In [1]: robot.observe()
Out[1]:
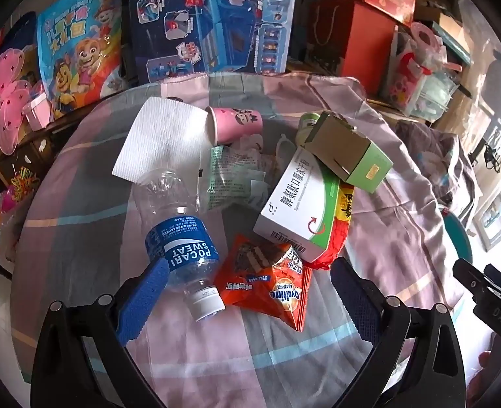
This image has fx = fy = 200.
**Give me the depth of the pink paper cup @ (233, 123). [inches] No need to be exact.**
11 in

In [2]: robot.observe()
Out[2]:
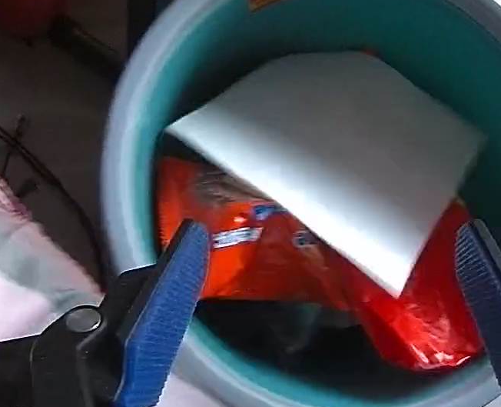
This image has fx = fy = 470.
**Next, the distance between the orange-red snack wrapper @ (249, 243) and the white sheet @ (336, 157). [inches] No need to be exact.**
3 in

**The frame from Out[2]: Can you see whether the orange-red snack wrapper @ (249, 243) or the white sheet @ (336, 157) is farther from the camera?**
the white sheet

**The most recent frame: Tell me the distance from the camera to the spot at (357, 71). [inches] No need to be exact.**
11 in

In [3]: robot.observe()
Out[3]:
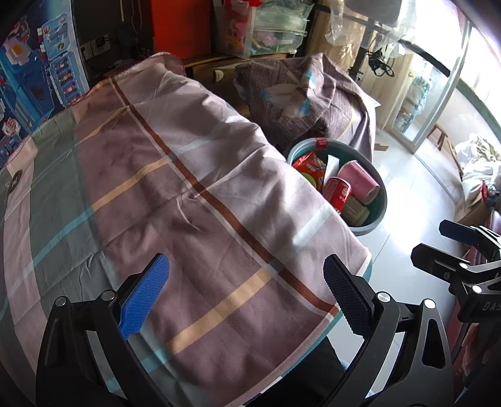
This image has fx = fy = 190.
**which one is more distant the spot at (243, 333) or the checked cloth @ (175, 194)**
the checked cloth @ (175, 194)

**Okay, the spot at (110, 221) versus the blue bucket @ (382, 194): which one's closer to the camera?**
the spot at (110, 221)

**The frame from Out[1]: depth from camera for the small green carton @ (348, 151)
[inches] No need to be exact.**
8 in

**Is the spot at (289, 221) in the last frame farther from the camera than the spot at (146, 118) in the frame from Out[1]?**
no

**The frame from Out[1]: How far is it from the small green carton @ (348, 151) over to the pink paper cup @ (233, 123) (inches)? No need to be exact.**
7 in

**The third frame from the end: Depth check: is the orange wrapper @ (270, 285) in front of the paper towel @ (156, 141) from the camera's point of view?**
yes

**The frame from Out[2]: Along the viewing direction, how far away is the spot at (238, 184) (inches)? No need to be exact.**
8 in

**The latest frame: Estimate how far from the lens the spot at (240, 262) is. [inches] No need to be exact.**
8 in

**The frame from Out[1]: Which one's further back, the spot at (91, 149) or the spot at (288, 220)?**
the spot at (91, 149)

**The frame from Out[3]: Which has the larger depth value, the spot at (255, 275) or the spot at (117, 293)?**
the spot at (255, 275)

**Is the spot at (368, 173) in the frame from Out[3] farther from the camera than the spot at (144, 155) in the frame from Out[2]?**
yes

